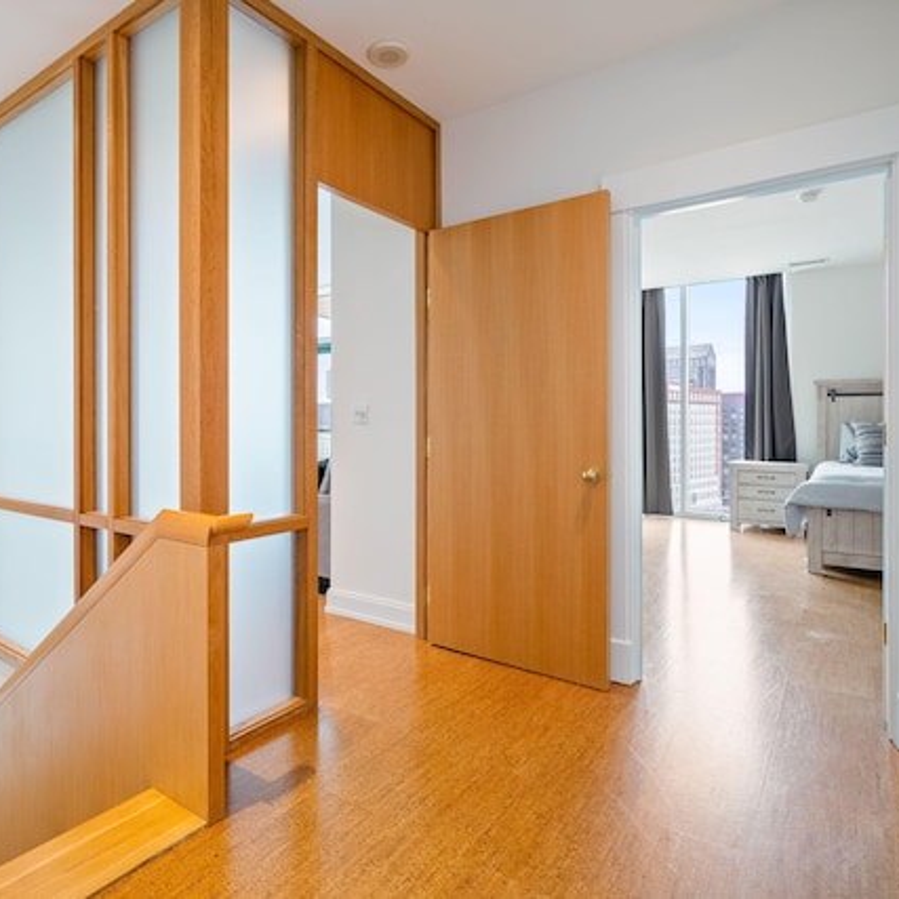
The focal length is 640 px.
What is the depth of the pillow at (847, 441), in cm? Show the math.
Edges: (849, 422), (845, 462)
True size ~ 38.2 cm
Size in pixels = sqrt((849 - 845)**2 + (462 - 422)**2) = 40 px
Distance from the camera = focal length * true size / size in pixels = 640 * 38.2 / 40 = 611.2 cm
